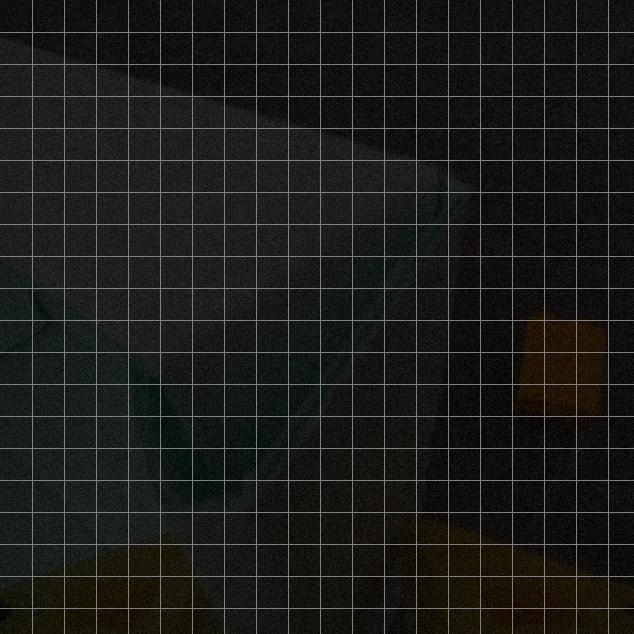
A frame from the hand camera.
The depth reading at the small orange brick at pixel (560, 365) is 0.231m.
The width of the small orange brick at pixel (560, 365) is 0.033m.
